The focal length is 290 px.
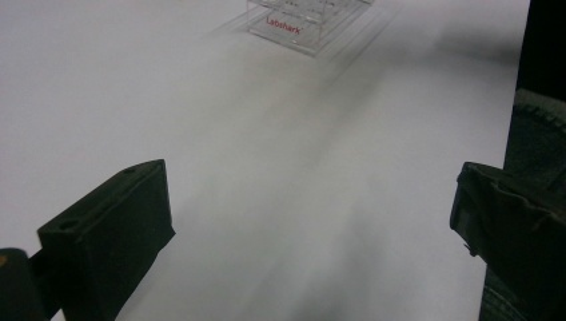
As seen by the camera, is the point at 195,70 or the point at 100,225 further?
the point at 195,70

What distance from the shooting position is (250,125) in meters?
0.209

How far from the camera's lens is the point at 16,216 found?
152 millimetres

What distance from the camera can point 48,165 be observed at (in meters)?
0.175

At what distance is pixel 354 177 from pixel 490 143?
111mm

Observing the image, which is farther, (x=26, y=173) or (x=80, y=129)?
(x=80, y=129)

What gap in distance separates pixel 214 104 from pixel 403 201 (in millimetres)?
149

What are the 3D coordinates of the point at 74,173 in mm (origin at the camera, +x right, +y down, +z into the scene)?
(-125, 7, 172)

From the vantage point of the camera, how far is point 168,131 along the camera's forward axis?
7.85 inches

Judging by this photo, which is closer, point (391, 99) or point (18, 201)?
point (18, 201)

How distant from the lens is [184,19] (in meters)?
0.304

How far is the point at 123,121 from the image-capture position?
0.203m

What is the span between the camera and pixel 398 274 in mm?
146

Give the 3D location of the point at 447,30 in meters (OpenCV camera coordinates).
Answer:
(0.187, -0.148, 0.326)

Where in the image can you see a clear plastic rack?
(294, 20)

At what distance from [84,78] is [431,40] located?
0.334 metres

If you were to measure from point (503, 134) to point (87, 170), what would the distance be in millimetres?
289

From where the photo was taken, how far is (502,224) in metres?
0.069
